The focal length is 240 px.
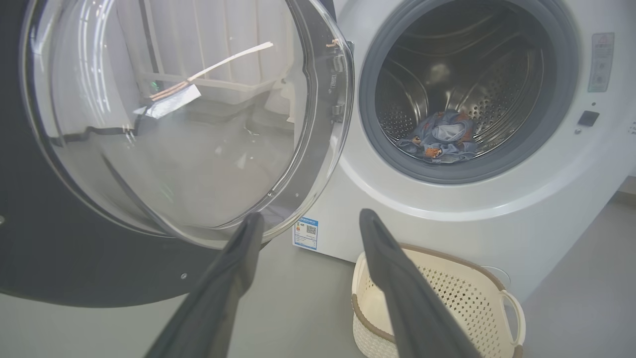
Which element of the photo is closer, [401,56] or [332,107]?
[332,107]

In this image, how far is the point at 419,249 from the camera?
562 mm

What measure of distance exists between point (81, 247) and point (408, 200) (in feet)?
1.710

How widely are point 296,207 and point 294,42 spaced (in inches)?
7.94

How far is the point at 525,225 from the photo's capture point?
46.3cm

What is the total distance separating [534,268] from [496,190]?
20.6cm

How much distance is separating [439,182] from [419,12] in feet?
1.003

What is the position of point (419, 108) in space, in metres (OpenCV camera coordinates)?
(0.307, -0.266, 0.751)

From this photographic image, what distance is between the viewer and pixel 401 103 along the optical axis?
29.84 inches

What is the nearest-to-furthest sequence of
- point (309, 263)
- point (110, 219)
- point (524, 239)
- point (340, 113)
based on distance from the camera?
point (110, 219) → point (340, 113) → point (524, 239) → point (309, 263)

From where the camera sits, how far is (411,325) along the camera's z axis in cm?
6.1

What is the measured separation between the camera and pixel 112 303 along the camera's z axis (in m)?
0.221

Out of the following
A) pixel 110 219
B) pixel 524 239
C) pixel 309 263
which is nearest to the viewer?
pixel 110 219

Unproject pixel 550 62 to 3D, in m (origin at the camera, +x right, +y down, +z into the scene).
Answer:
(0.358, -0.204, 0.358)

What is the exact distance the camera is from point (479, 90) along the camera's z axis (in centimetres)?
68.4

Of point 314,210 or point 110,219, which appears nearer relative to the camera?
point 110,219

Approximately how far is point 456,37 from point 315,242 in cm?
67.4

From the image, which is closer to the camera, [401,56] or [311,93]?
[311,93]

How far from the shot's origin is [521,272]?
519 mm

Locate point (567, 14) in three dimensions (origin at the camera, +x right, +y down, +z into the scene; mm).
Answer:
(345, -252, 313)

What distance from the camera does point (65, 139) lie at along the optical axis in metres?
0.153

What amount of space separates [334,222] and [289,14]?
44.7 centimetres

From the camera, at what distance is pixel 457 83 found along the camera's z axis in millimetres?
693
